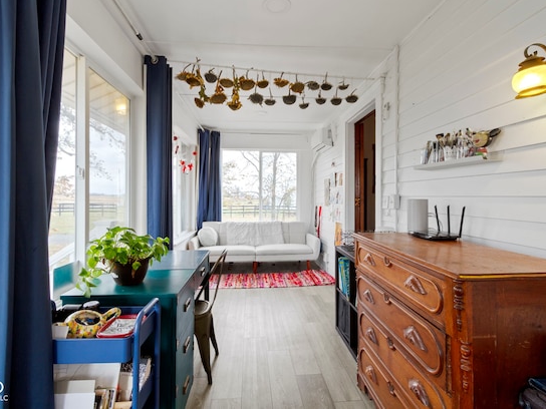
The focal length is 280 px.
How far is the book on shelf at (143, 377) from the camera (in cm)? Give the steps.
Endpoints: (129, 362), (129, 400)
Real span ~ 14.6 cm
Span in the image = 400 - 362 = 38 px
Distance from the camera = focal length * real span / span in the image = 280 * 14.6 / 38 = 107.6 cm
